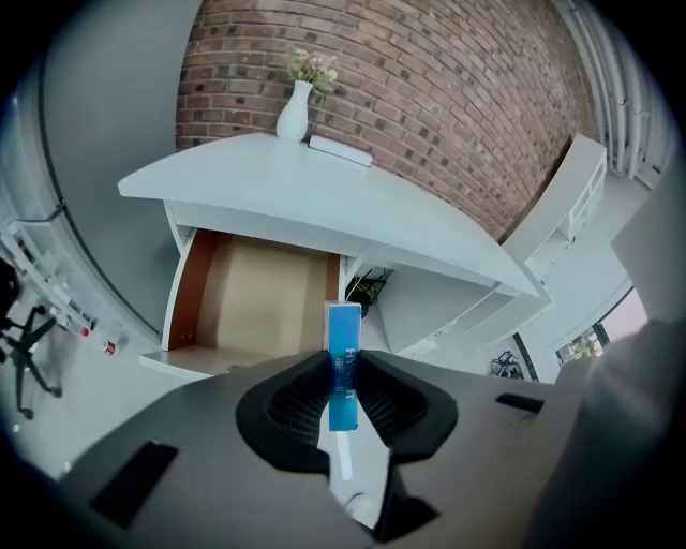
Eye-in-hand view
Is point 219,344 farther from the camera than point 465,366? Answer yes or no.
no
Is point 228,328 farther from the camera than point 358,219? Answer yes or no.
yes
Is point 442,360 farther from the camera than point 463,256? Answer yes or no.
yes
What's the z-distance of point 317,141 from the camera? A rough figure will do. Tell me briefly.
That's 457 mm.
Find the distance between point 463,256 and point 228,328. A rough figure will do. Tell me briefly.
My estimate is 566 mm.
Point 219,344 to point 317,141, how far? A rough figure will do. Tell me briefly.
Straight line: 659 mm.
